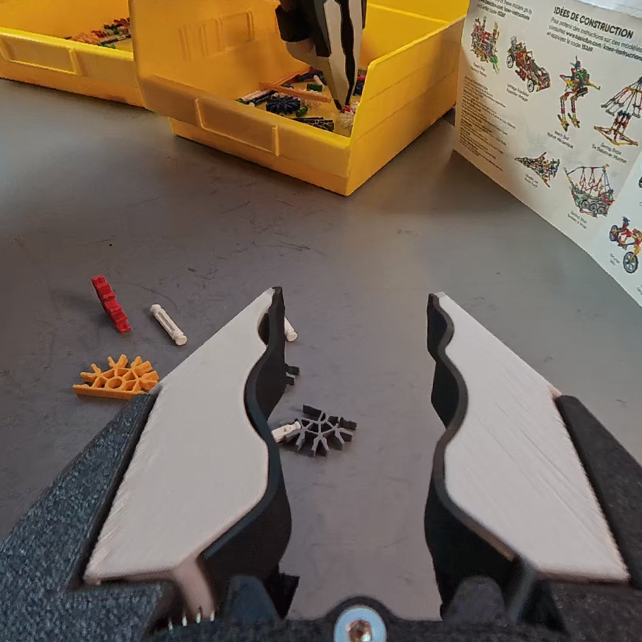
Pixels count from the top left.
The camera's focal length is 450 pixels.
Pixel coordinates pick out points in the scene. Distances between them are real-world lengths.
### Now find how far point (51, 42) is from point (108, 294).
32.7 cm

### Of point (164, 96) and point (9, 301), which lies nearer to the camera?
point (9, 301)

### I'd like to know which is nearer the camera: point (51, 42) or point (108, 294).
point (108, 294)

